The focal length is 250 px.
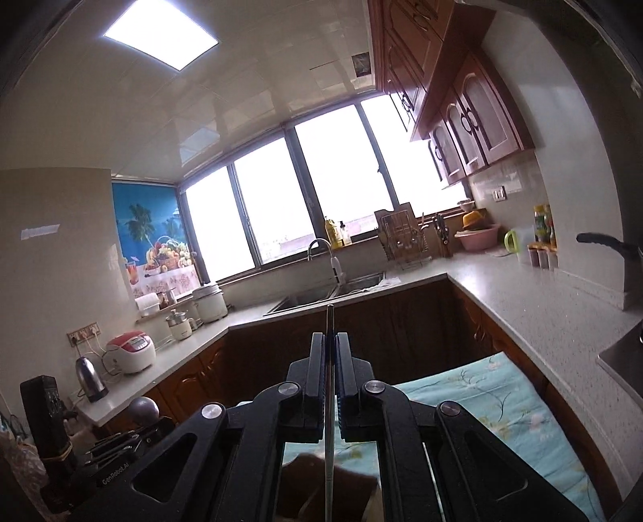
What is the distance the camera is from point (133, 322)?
1.323m

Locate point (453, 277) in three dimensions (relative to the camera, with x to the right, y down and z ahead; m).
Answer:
(0.605, 0.012, 1.072)

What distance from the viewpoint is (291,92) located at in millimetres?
1434

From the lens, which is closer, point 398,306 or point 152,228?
point 398,306

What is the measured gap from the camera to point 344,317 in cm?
135.9

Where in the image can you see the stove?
[631, 360]

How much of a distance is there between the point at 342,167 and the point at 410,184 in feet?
1.880

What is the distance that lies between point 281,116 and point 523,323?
214.2 centimetres

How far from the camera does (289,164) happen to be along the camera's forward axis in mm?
1988

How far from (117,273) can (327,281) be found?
1626mm

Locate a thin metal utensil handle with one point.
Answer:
(330,401)

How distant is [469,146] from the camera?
36.18 inches

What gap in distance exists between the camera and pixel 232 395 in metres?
1.374

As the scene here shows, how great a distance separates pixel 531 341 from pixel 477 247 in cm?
113.3

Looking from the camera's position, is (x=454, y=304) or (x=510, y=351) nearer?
(x=510, y=351)

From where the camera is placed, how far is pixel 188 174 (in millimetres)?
2155

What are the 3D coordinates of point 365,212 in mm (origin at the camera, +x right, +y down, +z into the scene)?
(310, -503, 1935)

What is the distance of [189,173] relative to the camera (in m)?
2.152

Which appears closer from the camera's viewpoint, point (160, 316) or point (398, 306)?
point (398, 306)
